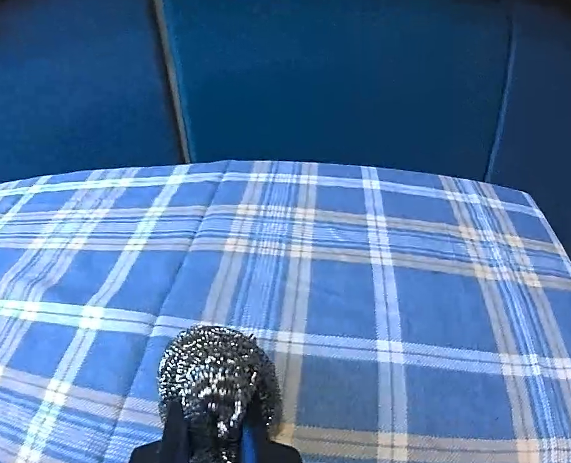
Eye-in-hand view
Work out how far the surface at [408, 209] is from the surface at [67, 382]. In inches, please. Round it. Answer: 10 in
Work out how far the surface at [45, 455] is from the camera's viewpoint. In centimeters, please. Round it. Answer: 12 cm
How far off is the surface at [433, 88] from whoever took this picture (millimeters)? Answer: 481 mm
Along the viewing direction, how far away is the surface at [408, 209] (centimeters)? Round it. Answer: 27 cm
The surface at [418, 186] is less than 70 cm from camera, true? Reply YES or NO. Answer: YES
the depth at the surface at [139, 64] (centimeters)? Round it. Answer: 42 cm
